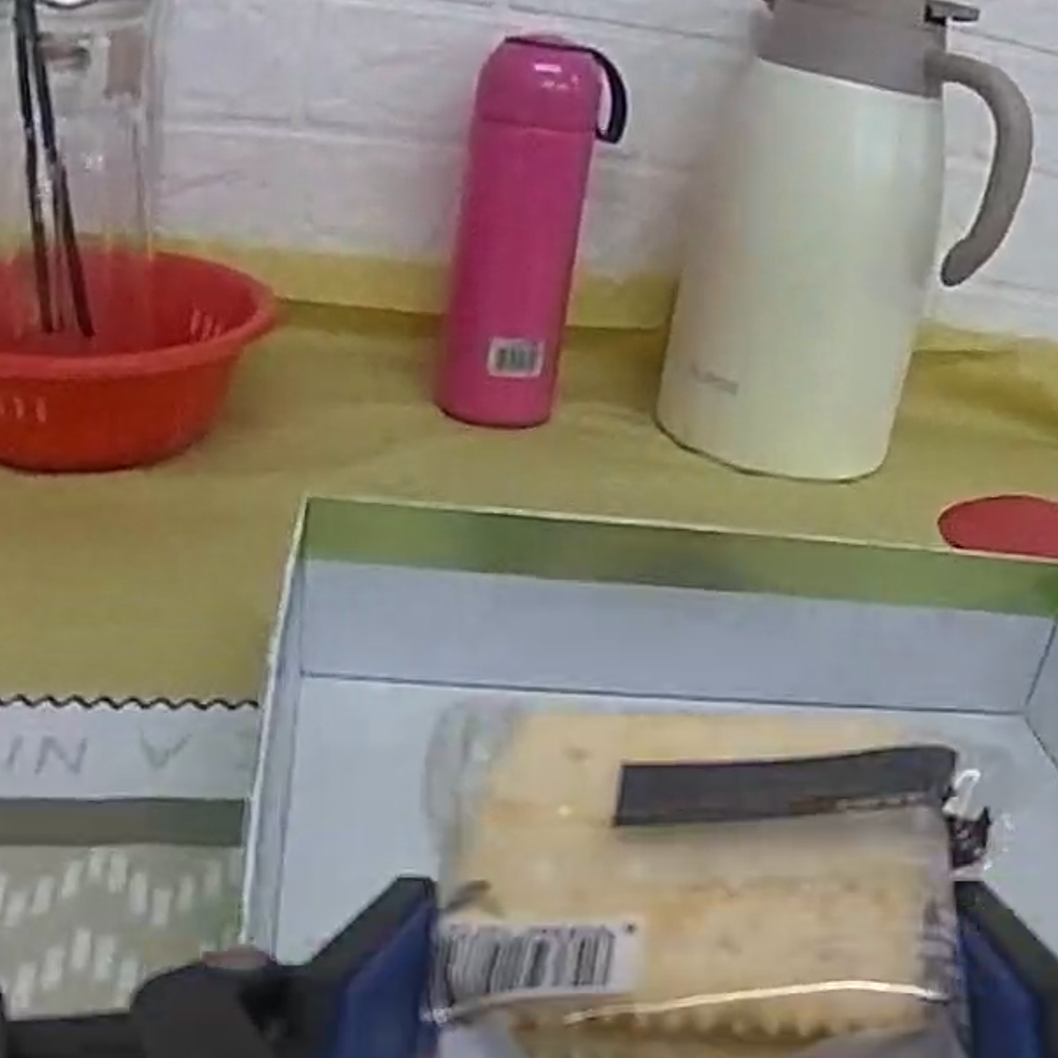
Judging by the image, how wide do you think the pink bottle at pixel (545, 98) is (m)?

Roughly 0.061 m.

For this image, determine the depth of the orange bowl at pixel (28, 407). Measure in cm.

Roughly 49.5 cm.

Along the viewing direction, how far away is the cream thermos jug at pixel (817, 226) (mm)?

Roughly 633 mm.

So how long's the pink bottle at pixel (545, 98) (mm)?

Roughly 200 mm.

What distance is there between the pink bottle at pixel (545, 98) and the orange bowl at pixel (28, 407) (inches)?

Roughly 11.2 in.

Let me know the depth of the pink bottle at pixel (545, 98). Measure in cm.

Roughly 60.1 cm.

